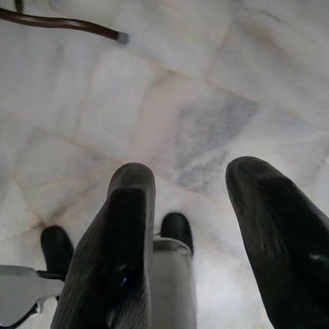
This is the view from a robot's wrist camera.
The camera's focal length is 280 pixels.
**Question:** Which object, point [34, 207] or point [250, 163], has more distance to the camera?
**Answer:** point [34, 207]

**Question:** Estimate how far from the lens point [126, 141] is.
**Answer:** 654mm

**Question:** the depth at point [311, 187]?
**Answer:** 615mm

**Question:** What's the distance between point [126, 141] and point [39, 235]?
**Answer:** 309mm

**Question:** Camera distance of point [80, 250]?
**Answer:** 67mm

